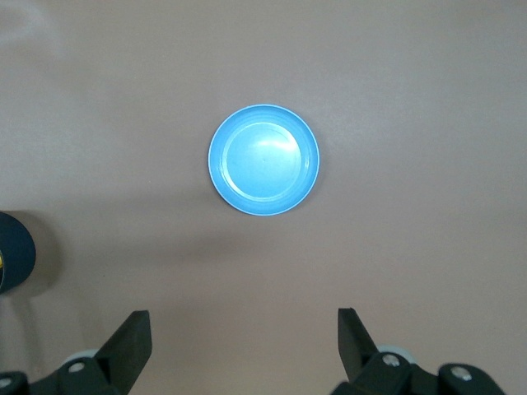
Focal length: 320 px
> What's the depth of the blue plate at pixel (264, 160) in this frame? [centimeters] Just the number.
58.4
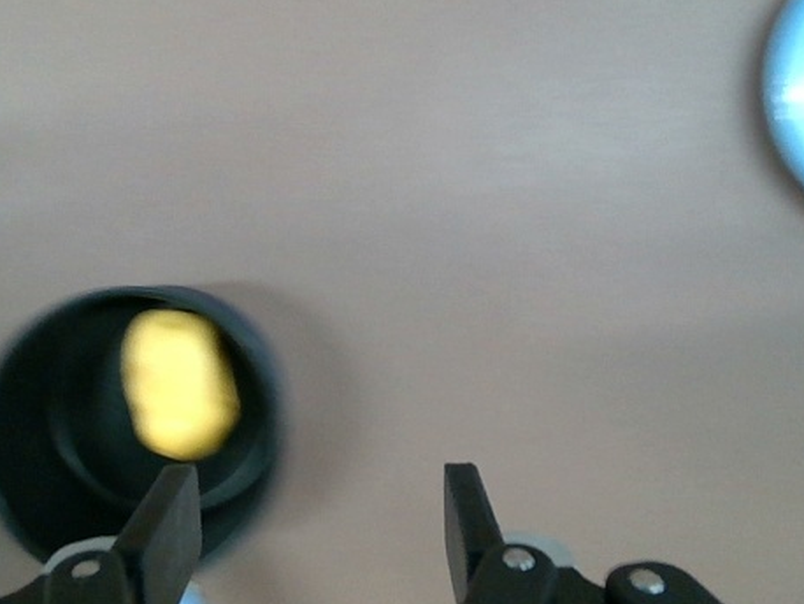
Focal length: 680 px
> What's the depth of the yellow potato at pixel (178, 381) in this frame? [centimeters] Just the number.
41.8
